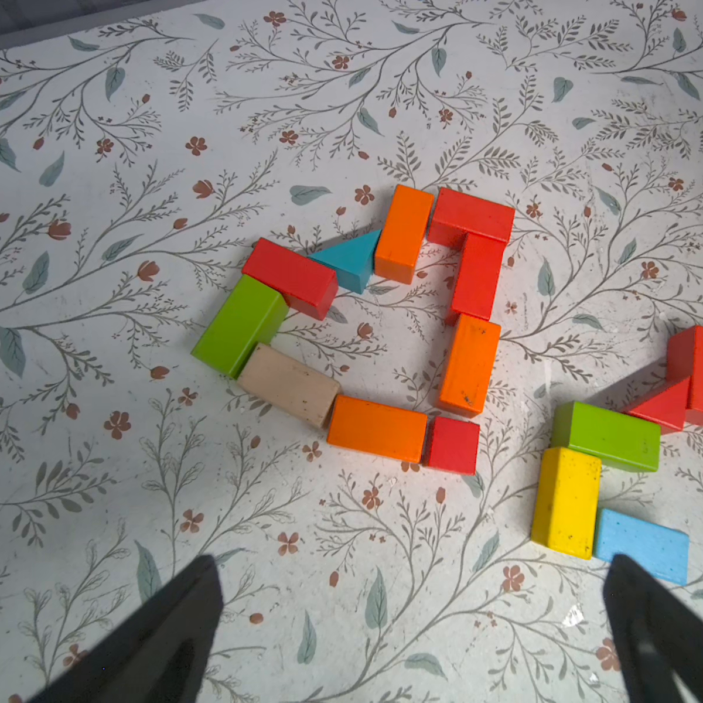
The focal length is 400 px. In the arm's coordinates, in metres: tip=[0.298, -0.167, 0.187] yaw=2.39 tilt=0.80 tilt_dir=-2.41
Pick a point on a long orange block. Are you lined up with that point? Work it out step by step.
Long orange block: pixel (408, 215)
Where the gripper would land if lowered vertically: (388, 522)
Error right in the image ≈ 0.011 m
Error up in the image ≈ 0.196 m
Image right, in the arm's axes = (cos(yaw), sin(yaw)) = (cos(2.39), sin(2.39)) = (-0.731, 0.683)
Image up, in the arm's axes = (-sin(yaw), cos(yaw)) = (-0.683, -0.731)
Move = error right × image right + error up × image up = 0.011 × (-0.731, 0.683) + 0.196 × (-0.683, -0.731) = (-0.142, -0.136) m
New position = tip + move = (0.298, -0.167) + (-0.142, -0.136) = (0.156, -0.303) m
Distance to move = √((-0.142)² + (-0.136)²) = 0.197 m
Lined up (within 0.02 m)? 0.197 ≥ 0.02, so no
